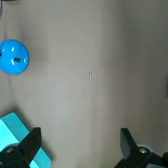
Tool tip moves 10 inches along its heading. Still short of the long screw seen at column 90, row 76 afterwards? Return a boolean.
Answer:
true
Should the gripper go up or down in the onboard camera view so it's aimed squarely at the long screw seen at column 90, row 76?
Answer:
In this camera frame, the fingers aim at the long screw seen at column 90, row 76 once they move up.
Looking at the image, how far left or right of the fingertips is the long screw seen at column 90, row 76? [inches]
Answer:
The left/right displacement of the long screw seen at column 90, row 76 relative to the tool tip is 0.3 inches to the right.
